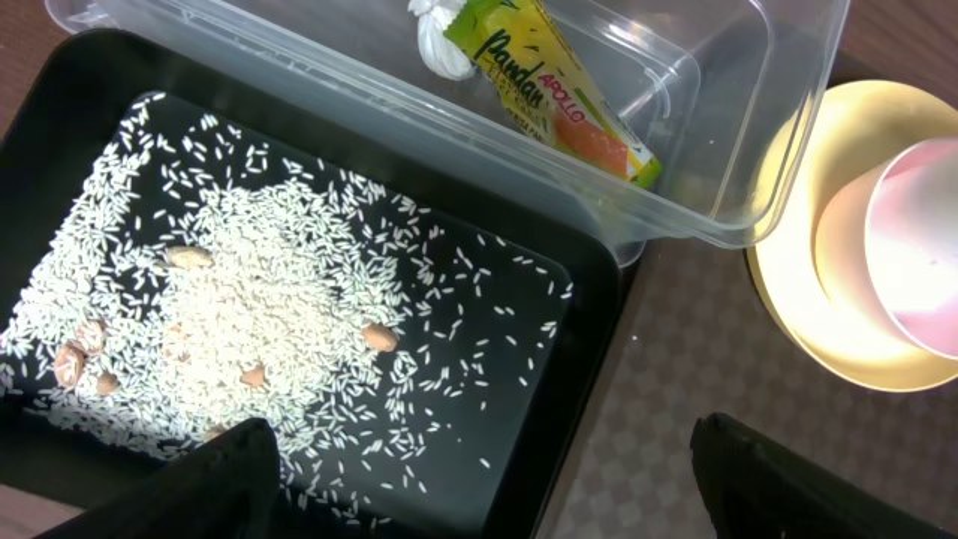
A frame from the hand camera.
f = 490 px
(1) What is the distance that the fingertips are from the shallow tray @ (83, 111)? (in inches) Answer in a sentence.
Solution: The gap between the jaw tips and the shallow tray @ (83, 111) is about 9.8 in.
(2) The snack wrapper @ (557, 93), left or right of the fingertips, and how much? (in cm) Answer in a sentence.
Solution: Measured sideways from the fingers, the position of the snack wrapper @ (557, 93) is 4.0 cm right.
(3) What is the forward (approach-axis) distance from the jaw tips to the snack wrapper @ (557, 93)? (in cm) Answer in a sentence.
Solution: Ignoring sideways offset, the snack wrapper @ (557, 93) is ahead of the fingertips along the gripper's pointing direction by 19.3 cm.
